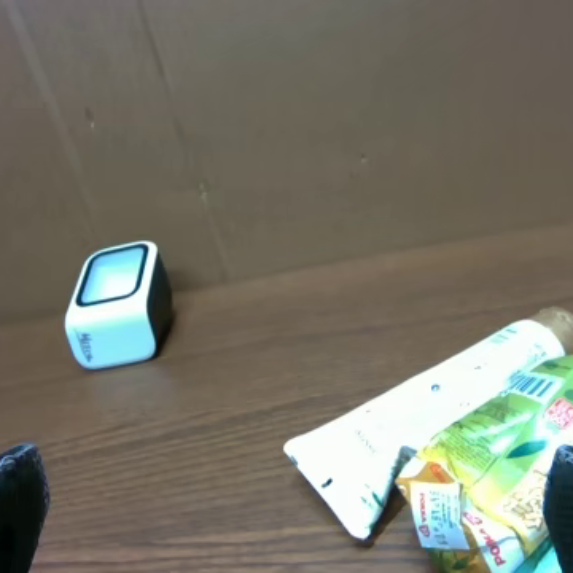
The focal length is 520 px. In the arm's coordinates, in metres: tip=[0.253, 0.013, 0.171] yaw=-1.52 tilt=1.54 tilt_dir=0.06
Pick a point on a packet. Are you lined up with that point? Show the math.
Packet: at (473, 478)
Going straight down, the gripper lands: below the picture
Error right in the picture ≈ 0.058 m
Error up in the picture ≈ 0.119 m
Picture right, in the arm's axes = (cos(yaw), sin(yaw)) = (cos(-1.52), sin(-1.52)) = (0.051, -0.999)
Picture up, in the arm's axes = (-sin(yaw), cos(yaw)) = (0.999, 0.051)
Move = error right × picture right + error up × picture up = 0.058 × (0.051, -0.999) + 0.119 × (0.999, 0.051) = (0.122, -0.052) m
New position = tip + move = (0.253, 0.013) + (0.122, -0.052) = (0.375, -0.039) m
Distance to move = √(0.122² + (-0.052)²) = 0.133 m
Lined up (within 0.02 m)? 0.133 ≥ 0.02, so no
